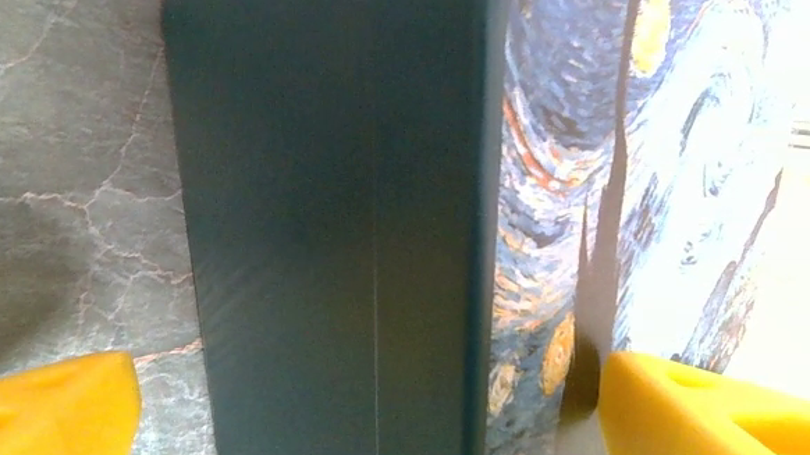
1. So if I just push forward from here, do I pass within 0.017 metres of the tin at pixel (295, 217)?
Nope.
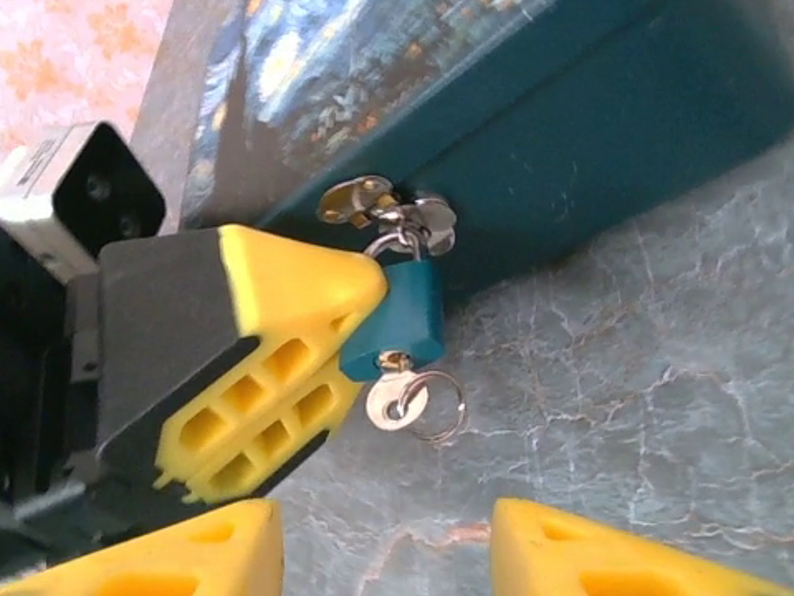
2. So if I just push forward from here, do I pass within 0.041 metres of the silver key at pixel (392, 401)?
Nope.
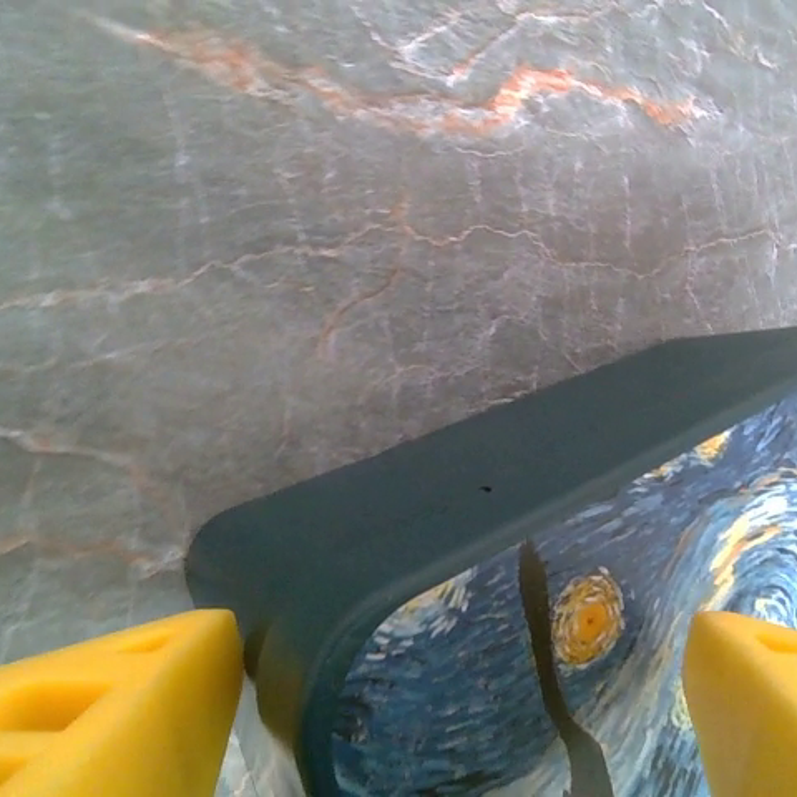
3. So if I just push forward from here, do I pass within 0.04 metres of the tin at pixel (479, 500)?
Yep.
